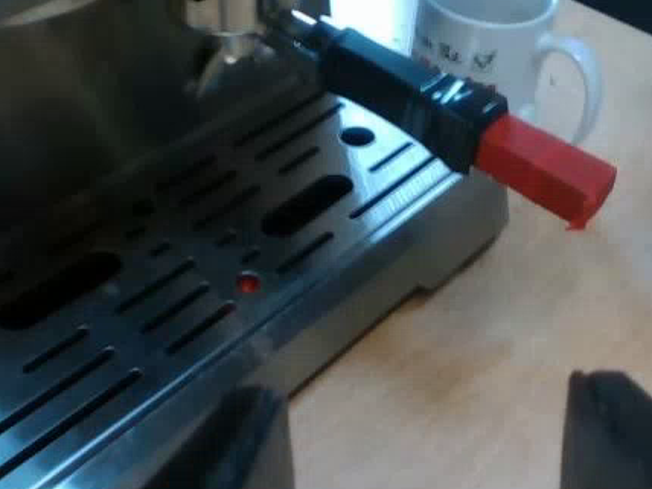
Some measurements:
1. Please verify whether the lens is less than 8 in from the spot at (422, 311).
no
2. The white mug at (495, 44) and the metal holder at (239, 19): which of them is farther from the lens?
My answer is the white mug.
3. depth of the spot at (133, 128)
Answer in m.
Roughly 0.439 m.
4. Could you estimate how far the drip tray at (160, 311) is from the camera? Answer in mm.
Looks like 388 mm.
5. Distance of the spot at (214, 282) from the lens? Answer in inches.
Estimated at 15.8 in.
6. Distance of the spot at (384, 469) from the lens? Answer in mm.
Somewhere near 403 mm.
